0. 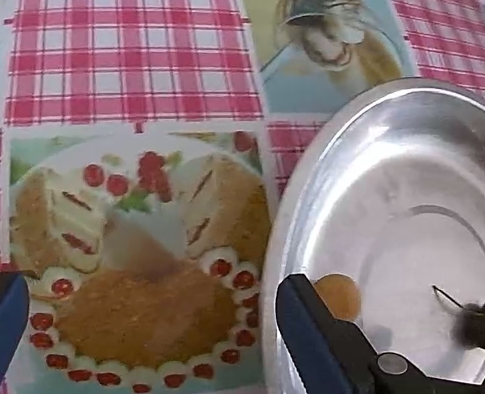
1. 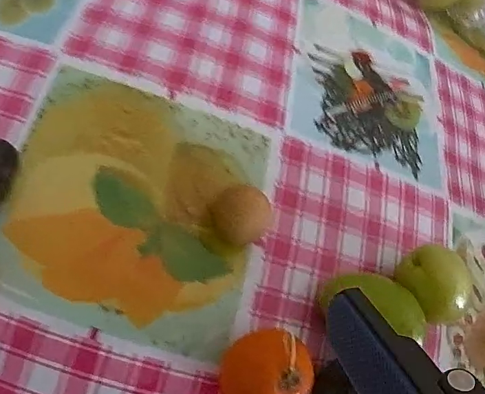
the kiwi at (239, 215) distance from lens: 17.5 centimeters.
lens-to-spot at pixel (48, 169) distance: 16.9 centimeters.
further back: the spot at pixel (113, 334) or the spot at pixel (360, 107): The spot at pixel (360, 107).
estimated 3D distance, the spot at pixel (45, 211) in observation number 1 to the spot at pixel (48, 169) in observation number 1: 2.0 centimeters.
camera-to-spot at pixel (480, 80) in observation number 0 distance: 27.8 centimeters.
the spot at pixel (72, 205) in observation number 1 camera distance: 16.8 centimeters.
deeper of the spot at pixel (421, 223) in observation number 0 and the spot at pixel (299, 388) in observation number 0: The spot at pixel (421, 223) in observation number 0.
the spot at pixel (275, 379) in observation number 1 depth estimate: 14.4 centimeters.
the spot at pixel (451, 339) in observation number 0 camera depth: 20.8 centimeters.
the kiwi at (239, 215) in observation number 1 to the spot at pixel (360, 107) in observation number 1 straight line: 12.3 centimeters.
